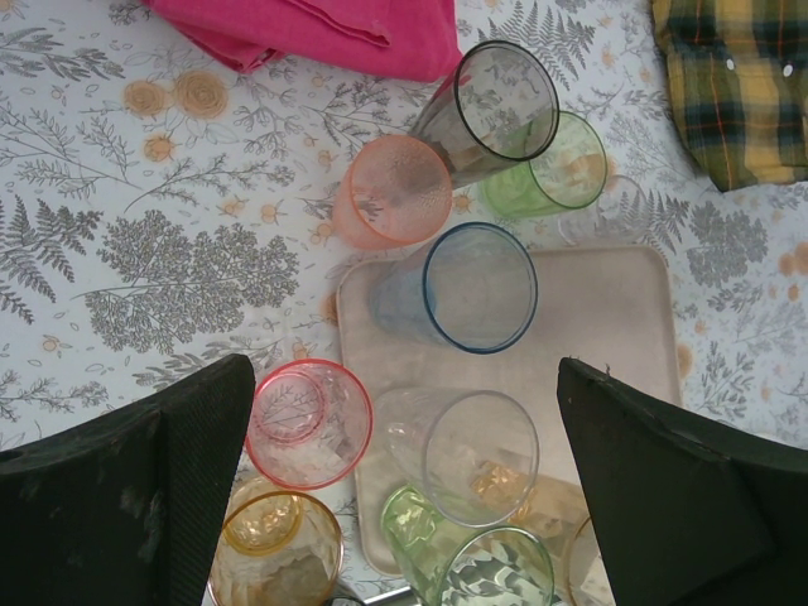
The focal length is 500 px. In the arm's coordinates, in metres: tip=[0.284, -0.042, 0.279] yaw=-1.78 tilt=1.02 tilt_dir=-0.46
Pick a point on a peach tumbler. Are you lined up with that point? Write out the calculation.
Peach tumbler: pixel (392, 190)
Where the gripper would land if it went straight down: (301, 360)
Offset right in the picture: about 0.086 m
Offset up in the picture: about 0.145 m
Picture right, in the arm's axes = (cos(yaw), sin(yaw)) = (cos(-1.78), sin(-1.78)) = (-0.208, -0.978)
Picture up, in the arm's axes = (-sin(yaw), cos(yaw)) = (0.978, -0.208)
Move = offset right * picture right + offset up * picture up = 0.086 * (-0.208, -0.978) + 0.145 * (0.978, -0.208) = (0.124, -0.114) m
Goal = tip + move = (0.284, -0.042) + (0.124, -0.114) = (0.408, -0.156) m
Length of the move = sqrt(0.124^2 + (-0.114)^2) = 0.168 m
Lined up (within 0.02 m)? 0.168 >= 0.02, so no
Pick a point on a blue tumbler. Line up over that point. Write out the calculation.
Blue tumbler: pixel (474, 288)
Where the gripper would land if it went straight down: (301, 360)
Offset right in the picture: about 0.135 m
Offset up in the picture: about 0.055 m
Picture right, in the arm's axes = (cos(yaw), sin(yaw)) = (cos(-1.78), sin(-1.78)) = (-0.208, -0.978)
Picture up, in the arm's axes = (-sin(yaw), cos(yaw)) = (0.978, -0.208)
Move = offset right * picture right + offset up * picture up = 0.135 * (-0.208, -0.978) + 0.055 * (0.978, -0.208) = (0.026, -0.143) m
Goal = tip + move = (0.284, -0.042) + (0.026, -0.143) = (0.310, -0.185) m
Length of the move = sqrt(0.026^2 + (-0.143)^2) = 0.145 m
Lined up before moving (within 0.02 m)? 0.145 >= 0.02, so no
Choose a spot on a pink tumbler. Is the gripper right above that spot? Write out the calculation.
Pink tumbler: pixel (303, 423)
Where the gripper would land if it went straight down: (301, 360)
Offset right in the picture: about 0.018 m
Offset up in the picture: about -0.052 m
Picture right, in the arm's axes = (cos(yaw), sin(yaw)) = (cos(-1.78), sin(-1.78)) = (-0.208, -0.978)
Picture up, in the arm's axes = (-sin(yaw), cos(yaw)) = (0.978, -0.208)
Move = offset right * picture right + offset up * picture up = 0.018 * (-0.208, -0.978) + (-0.052) * (0.978, -0.208) = (-0.055, -0.007) m
Goal = tip + move = (0.284, -0.042) + (-0.055, -0.007) = (0.229, -0.049) m
Length of the move = sqrt((-0.055)^2 + (-0.007)^2) = 0.055 m
Lined up (within 0.02 m)? 0.055 >= 0.02, so no
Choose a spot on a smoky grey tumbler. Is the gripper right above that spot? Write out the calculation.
Smoky grey tumbler: pixel (493, 107)
Where the gripper would land if it went straight down: (301, 360)
Offset right in the picture: about 0.147 m
Offset up in the picture: about 0.199 m
Picture right, in the arm's axes = (cos(yaw), sin(yaw)) = (cos(-1.78), sin(-1.78)) = (-0.208, -0.978)
Picture up, in the arm's axes = (-sin(yaw), cos(yaw)) = (0.978, -0.208)
Move = offset right * picture right + offset up * picture up = 0.147 * (-0.208, -0.978) + 0.199 * (0.978, -0.208) = (0.164, -0.185) m
Goal = tip + move = (0.284, -0.042) + (0.164, -0.185) = (0.448, -0.227) m
Length of the move = sqrt(0.164^2 + (-0.185)^2) = 0.247 m
Lined up (within 0.02 m)? 0.247 >= 0.02, so no
